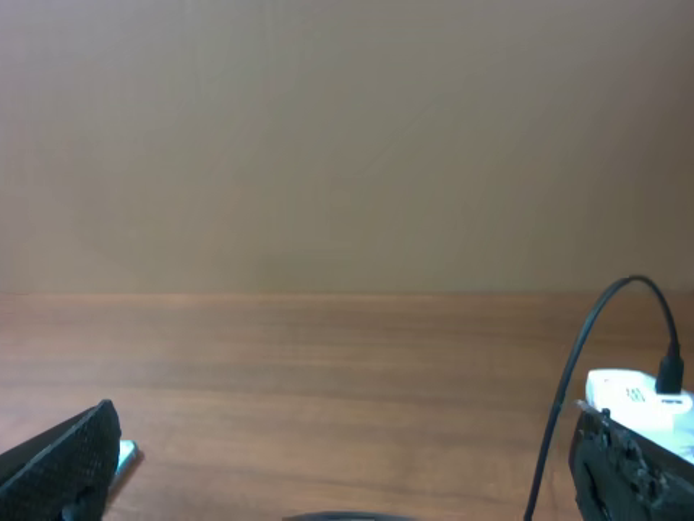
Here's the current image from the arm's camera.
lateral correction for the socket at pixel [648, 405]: Right
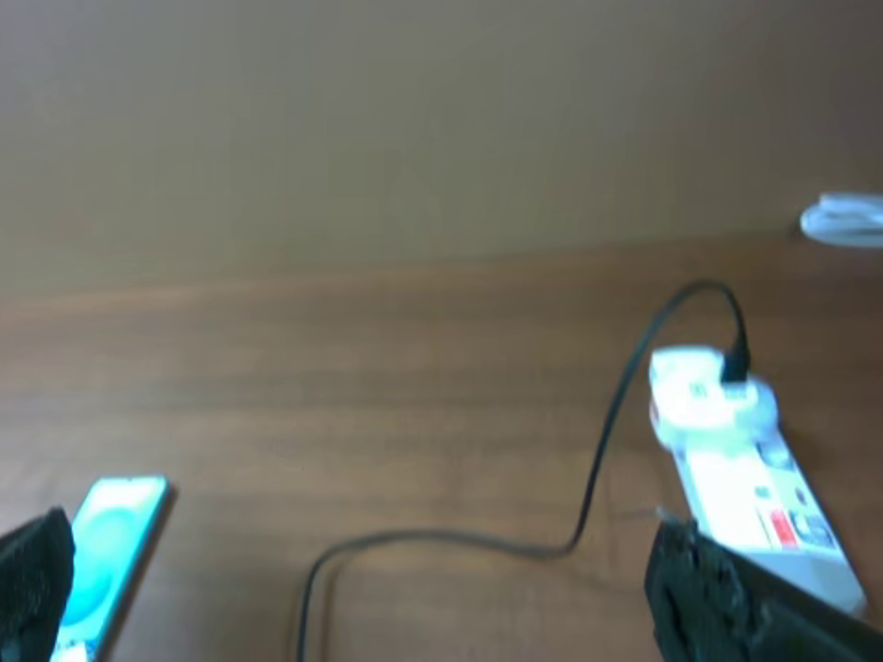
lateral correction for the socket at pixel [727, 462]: Right
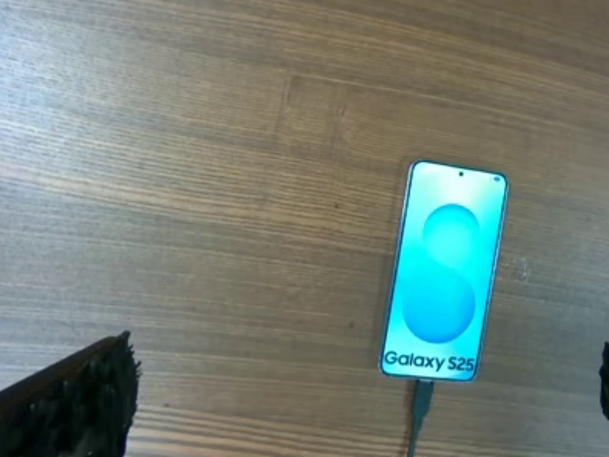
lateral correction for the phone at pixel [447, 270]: Right
